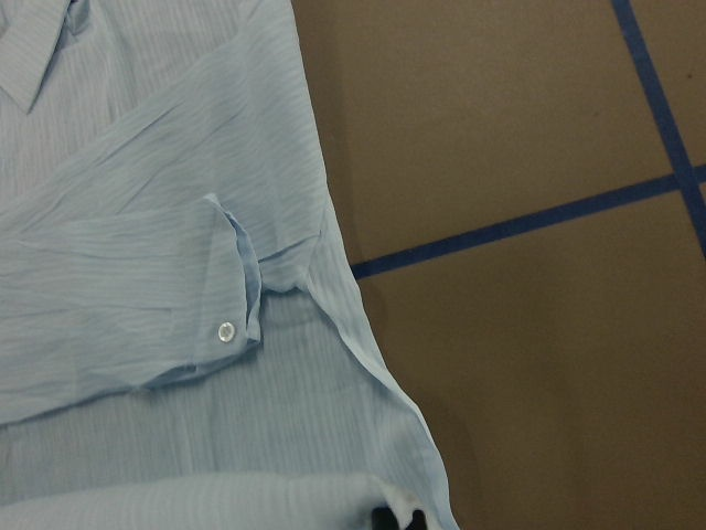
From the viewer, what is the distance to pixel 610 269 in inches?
11.46

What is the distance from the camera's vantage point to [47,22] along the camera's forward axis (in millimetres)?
390

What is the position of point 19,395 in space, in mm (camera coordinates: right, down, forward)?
(-235, 93, 357)

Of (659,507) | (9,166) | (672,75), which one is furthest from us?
(9,166)

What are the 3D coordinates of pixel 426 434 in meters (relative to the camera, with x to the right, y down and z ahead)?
(0.042, 0.099, 0.295)

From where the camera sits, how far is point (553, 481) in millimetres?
283

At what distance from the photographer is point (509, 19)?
32.2cm

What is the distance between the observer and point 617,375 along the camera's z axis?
0.284m

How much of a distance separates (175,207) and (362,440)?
198 mm

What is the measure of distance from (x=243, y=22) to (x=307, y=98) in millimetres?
77

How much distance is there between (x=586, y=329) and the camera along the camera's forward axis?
0.951 ft

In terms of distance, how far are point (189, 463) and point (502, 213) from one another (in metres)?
0.252

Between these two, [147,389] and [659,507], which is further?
[147,389]

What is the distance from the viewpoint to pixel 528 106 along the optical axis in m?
0.312

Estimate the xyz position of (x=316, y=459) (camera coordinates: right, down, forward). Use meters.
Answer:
(-0.023, 0.119, 0.309)

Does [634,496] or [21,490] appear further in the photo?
[21,490]

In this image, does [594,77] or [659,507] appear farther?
[594,77]

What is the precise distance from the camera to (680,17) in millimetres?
300

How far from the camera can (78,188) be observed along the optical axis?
0.370 meters

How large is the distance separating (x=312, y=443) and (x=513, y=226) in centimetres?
17.8

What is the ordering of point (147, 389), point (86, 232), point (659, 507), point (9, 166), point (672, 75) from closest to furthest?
point (659, 507)
point (672, 75)
point (147, 389)
point (86, 232)
point (9, 166)

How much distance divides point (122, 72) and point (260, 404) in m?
0.261

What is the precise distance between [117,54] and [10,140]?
0.353 ft
